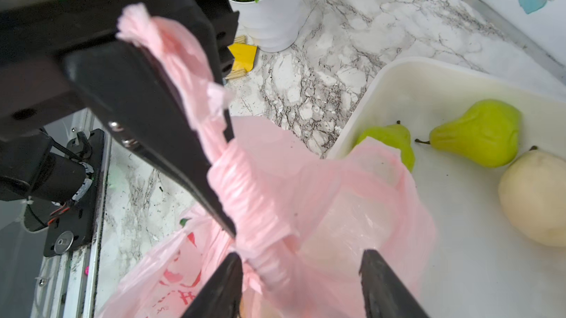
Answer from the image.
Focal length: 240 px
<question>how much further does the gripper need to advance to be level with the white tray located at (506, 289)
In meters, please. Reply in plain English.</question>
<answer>The along-axis distance from the fingertips to the white tray located at (506, 289) works out to 0.087 meters.</answer>
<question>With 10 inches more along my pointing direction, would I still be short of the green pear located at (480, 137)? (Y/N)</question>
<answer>N.</answer>
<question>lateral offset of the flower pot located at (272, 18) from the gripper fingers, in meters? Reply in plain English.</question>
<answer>The lateral move that lines the hand up with the flower pot located at (272, 18) is 0.043 meters to the left.</answer>
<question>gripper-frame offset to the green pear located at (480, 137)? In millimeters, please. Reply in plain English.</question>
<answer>In the end effector's frame, the offset from the fingertips to the green pear located at (480, 137) is 203 millimeters to the right, 34 millimeters down and 171 millimeters forward.</answer>
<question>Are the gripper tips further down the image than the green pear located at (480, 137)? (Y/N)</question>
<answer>Y.</answer>
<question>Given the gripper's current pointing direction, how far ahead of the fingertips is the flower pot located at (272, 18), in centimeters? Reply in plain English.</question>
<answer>Along the tool axis, the flower pot located at (272, 18) sits beyond the tool tip by 36.2 centimeters.</answer>
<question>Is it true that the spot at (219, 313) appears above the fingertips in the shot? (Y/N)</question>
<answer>N.</answer>
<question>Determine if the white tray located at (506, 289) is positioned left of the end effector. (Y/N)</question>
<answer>N.</answer>
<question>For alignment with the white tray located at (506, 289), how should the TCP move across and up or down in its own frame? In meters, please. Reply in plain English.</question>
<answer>In the end effector's frame, pointing the fingers straight at the white tray located at (506, 289) calls for a shift of 0.213 meters to the right and 0.153 meters down.</answer>
